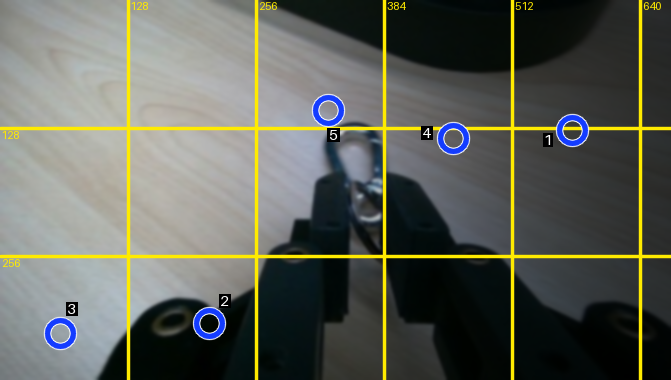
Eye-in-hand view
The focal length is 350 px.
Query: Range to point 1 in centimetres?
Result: approximately 14.4 centimeters
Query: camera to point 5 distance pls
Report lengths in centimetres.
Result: approximately 15.5 centimeters
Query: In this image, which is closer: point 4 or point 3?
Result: point 3
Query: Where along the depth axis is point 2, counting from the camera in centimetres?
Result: approximately 5.7 centimeters
